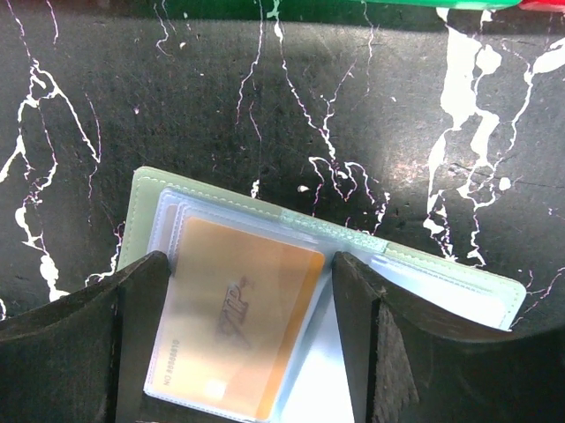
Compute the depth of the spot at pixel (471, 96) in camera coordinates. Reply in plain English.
Along the camera's viewing axis, the spot at pixel (471, 96) is 12.9 cm out.
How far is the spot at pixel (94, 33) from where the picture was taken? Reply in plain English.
Seen from the camera, the spot at pixel (94, 33) lies at a depth of 13.0 cm.
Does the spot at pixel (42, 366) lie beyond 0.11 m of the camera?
No.
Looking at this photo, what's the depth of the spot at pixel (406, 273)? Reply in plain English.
Looking through the camera, the spot at pixel (406, 273) is about 15.0 cm away.
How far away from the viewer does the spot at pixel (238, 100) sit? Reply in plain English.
Relative to the camera, the spot at pixel (238, 100) sits at a depth of 13.5 cm.
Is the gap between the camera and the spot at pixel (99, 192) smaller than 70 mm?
No.
